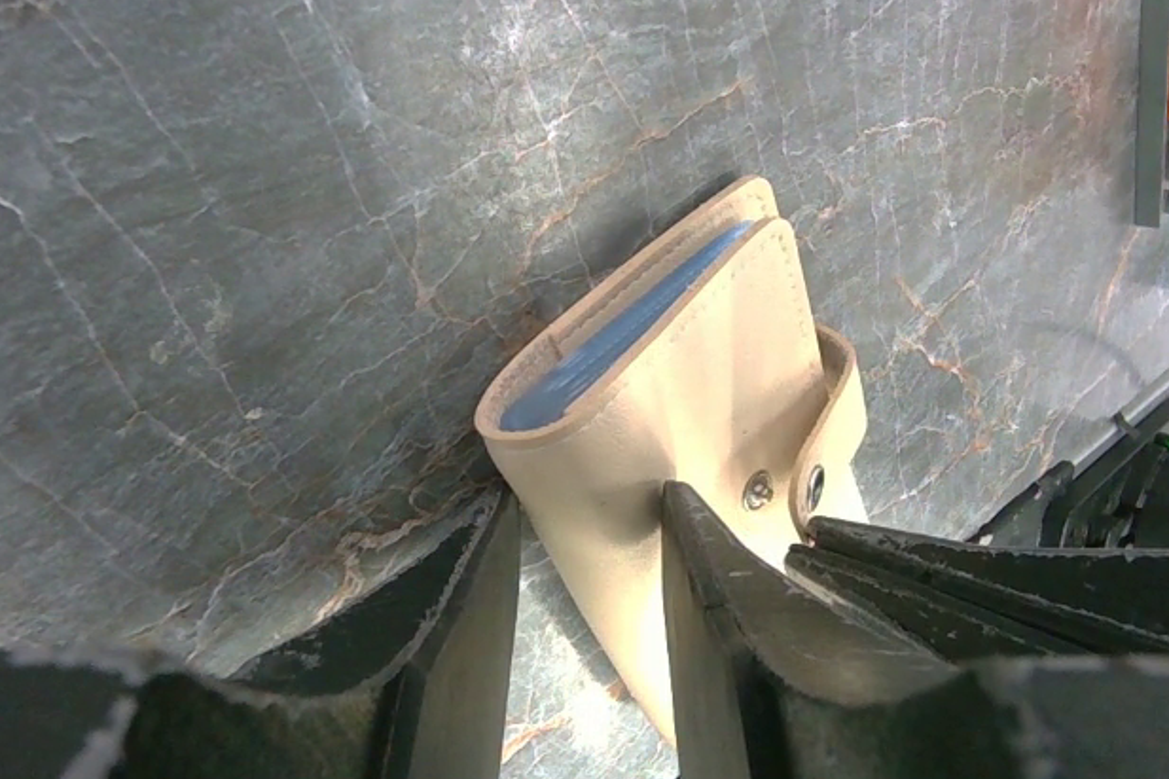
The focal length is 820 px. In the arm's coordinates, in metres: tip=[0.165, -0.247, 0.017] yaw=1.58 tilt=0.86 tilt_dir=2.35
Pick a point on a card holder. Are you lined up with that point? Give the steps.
Card holder: at (703, 393)
Where the gripper would land if lowered straight down: (585, 503)
Error right in the image ≈ 0.018 m
Error up in the image ≈ 0.021 m
Image right, in the arm's axes = (cos(yaw), sin(yaw)) = (cos(1.58), sin(1.58)) = (-0.009, 1.000)
Image up, in the arm's axes = (-sin(yaw), cos(yaw)) = (-1.000, -0.009)
Move = error right · image right + error up · image up = 0.018 · (-0.009, 1.000) + 0.021 · (-1.000, -0.009) = (-0.021, 0.018) m
Target = tip + move = (0.165, -0.247) + (-0.021, 0.018) = (0.144, -0.229) m
Length of the move = √((-0.021)² + 0.018²) = 0.028 m
Lined up (within 0.02 m)? 0.028 ≥ 0.02, so no
